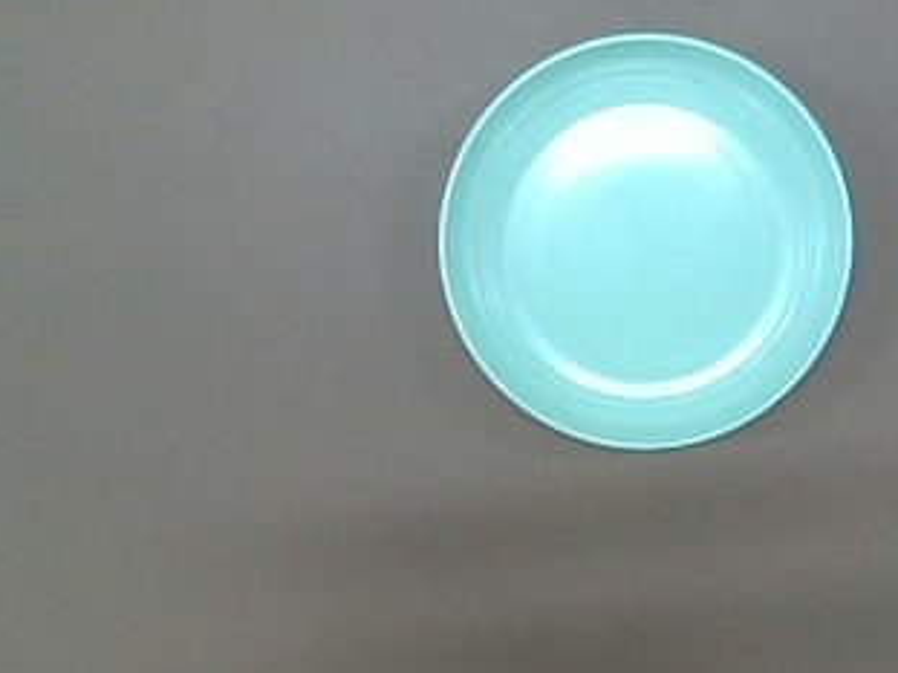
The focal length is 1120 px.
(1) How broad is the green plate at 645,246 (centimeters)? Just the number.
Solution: 19.7
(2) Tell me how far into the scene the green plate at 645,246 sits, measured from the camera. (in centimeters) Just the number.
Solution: 55.5
